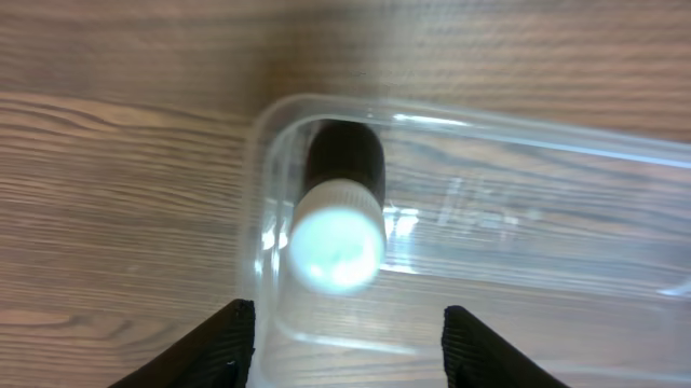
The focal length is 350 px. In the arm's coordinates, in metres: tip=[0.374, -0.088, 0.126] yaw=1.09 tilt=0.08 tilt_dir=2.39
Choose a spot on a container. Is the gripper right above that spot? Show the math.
Container: at (538, 208)
Where the gripper would land: (343, 290)
Offset right in the image ≈ 0.128 m
Offset up in the image ≈ -0.025 m, ignoring height (the point only appears above the landing spot because of the viewpoint)
Image right, in the arm's axes = (cos(yaw), sin(yaw)) = (cos(1.09), sin(1.09)) = (0.462, 0.887)
Image up, in the arm's axes = (-sin(yaw), cos(yaw)) = (-0.887, 0.462)
Move = offset right × image right + offset up × image up = 0.128 × (0.462, 0.887) + (-0.025) × (-0.887, 0.462) = (0.081, 0.102) m
Target = tip + move = (0.374, -0.088) + (0.081, 0.102) = (0.455, 0.014) m
Distance to move = √(0.081² + 0.102²) = 0.130 m
Lined up (within 0.02 m)? 0.130 ≥ 0.02, so no
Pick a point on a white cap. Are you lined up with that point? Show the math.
White cap: at (337, 241)
Where the gripper would land: (343, 290)
Offset right in the image ≈ -0.002 m
Offset up in the image ≈ 0.016 m
Image right, in the arm's axes = (cos(yaw), sin(yaw)) = (cos(1.09), sin(1.09)) = (0.462, 0.887)
Image up, in the arm's axes = (-sin(yaw), cos(yaw)) = (-0.887, 0.462)
Move = offset right × image right + offset up × image up = -0.002 × (0.462, 0.887) + 0.016 × (-0.887, 0.462) = (-0.015, 0.006) m
Target = tip + move = (0.374, -0.088) + (-0.015, 0.006) = (0.359, -0.082) m
Distance to move = √((-0.015)² + 0.006²) = 0.016 m
Lined up (within 0.02 m)? 0.016 < 0.02, so yes
